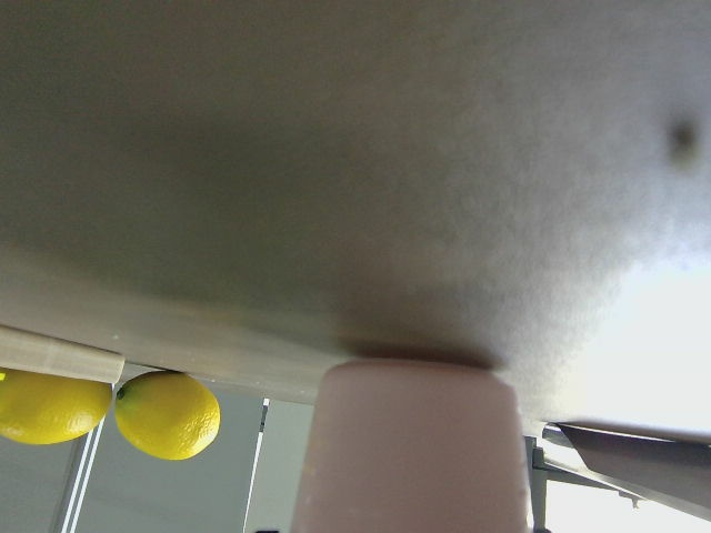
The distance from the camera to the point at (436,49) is 28 mm.
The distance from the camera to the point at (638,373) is 116 mm.
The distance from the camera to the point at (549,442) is 364 mm.
